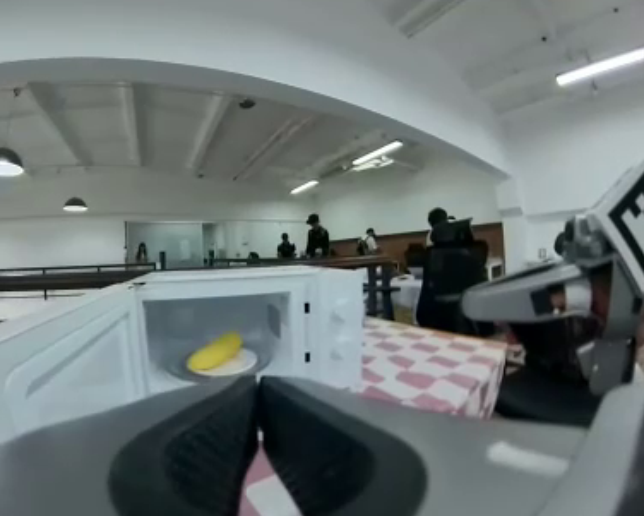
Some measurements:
How far is the corn from me, looking through this camera in centimeters? -> 49
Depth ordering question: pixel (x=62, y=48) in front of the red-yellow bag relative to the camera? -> not in the image
